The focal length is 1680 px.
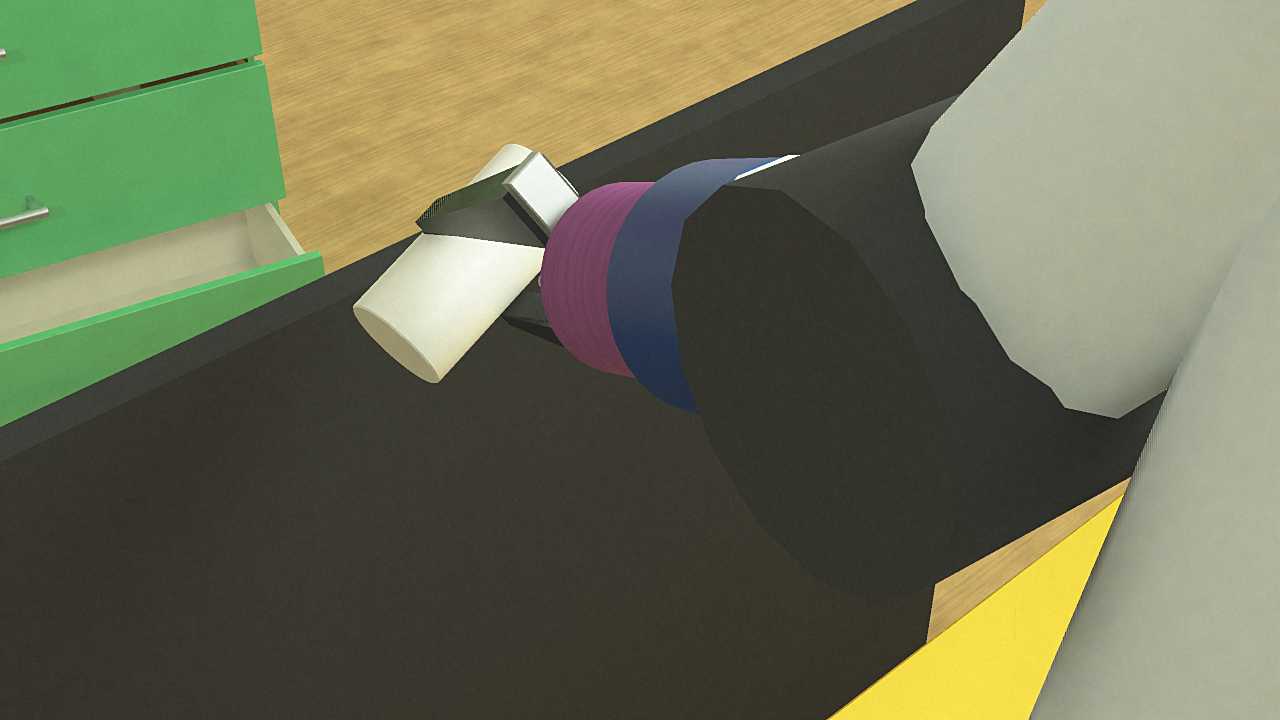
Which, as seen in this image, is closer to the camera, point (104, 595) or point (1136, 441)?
point (1136, 441)

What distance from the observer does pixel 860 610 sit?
126.9cm

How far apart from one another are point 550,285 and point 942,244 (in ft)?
0.638

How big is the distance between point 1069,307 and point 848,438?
0.060 m

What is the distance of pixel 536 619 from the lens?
0.980 m

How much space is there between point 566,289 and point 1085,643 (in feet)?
0.659

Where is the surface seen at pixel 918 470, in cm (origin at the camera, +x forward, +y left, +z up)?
(32.3, -5.4, -2.1)

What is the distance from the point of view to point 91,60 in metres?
1.552

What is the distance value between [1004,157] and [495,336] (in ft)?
1.828

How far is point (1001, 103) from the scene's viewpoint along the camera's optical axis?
0.984 feet

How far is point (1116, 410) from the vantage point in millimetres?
332

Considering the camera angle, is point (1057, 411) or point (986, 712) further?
point (986, 712)

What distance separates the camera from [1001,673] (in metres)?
0.838

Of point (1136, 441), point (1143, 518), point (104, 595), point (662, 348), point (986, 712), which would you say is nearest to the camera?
point (1143, 518)

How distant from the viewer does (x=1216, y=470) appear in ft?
0.916

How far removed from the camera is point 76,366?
1.608 m

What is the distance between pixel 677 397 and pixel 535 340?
1.367 feet

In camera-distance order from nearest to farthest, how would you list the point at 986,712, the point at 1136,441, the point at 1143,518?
the point at 1143,518
the point at 1136,441
the point at 986,712

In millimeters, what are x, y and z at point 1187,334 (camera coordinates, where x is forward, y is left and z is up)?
(295, -96, 4)

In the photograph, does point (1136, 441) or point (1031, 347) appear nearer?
point (1031, 347)

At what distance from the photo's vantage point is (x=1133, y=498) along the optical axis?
31.2 centimetres

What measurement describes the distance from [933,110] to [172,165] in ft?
4.584

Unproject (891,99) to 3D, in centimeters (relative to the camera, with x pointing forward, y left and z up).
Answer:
(97.1, -14.5, 15.1)
